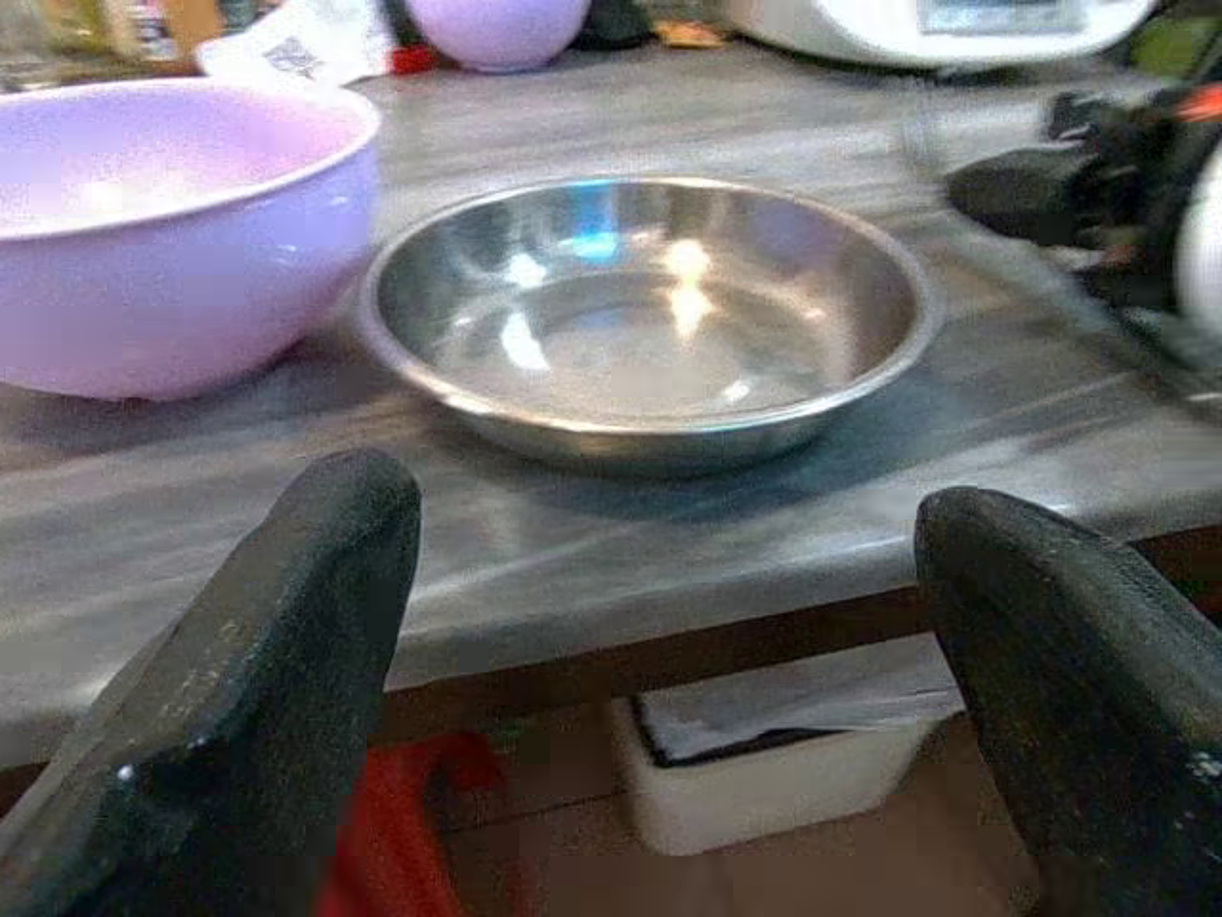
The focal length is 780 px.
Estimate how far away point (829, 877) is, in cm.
82.4
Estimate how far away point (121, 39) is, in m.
0.55
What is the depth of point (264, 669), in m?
0.06
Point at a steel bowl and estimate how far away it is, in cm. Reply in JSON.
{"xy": [646, 316], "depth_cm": 25.3}
